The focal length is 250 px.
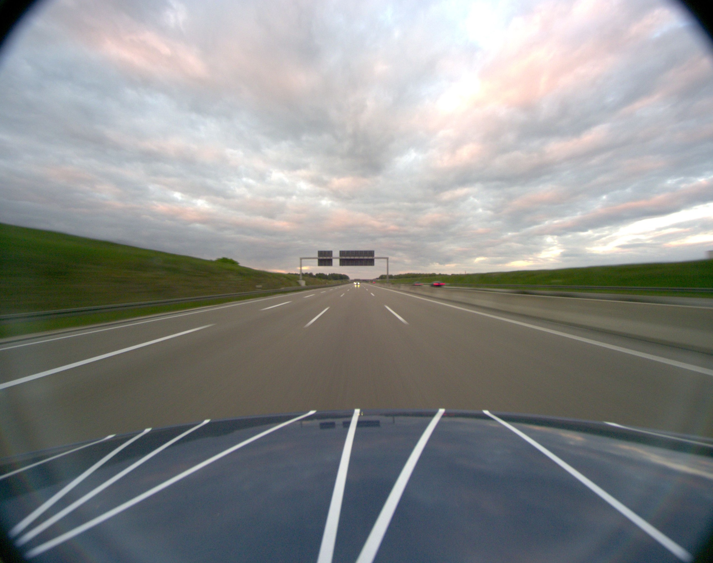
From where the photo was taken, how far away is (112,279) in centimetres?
1675

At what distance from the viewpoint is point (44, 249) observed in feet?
50.2

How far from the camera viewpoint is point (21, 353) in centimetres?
674

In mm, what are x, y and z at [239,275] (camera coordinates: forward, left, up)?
(36566, 17254, 1304)

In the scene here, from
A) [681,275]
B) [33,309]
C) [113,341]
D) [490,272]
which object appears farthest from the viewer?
[490,272]

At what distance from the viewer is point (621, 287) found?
76.7 ft

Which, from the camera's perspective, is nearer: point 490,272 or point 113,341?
point 113,341

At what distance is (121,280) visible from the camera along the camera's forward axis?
56.5 ft

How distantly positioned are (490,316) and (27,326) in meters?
18.5

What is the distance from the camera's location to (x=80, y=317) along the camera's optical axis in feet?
33.8

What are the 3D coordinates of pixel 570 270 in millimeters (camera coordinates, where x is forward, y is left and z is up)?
(38095, -32406, 2030)

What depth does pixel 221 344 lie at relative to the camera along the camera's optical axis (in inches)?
281

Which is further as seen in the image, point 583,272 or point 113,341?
point 583,272

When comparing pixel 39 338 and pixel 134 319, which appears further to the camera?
pixel 134 319

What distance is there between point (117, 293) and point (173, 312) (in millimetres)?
4241

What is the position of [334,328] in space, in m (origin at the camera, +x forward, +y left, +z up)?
(9.02, 0.84, -1.58)

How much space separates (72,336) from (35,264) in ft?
30.6

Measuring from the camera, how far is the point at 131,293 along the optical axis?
16664 millimetres

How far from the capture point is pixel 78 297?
1340cm

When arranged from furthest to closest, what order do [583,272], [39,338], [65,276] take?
[583,272], [65,276], [39,338]

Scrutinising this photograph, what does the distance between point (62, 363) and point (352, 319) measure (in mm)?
8294

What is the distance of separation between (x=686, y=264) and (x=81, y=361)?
144 feet

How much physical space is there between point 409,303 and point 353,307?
429 centimetres
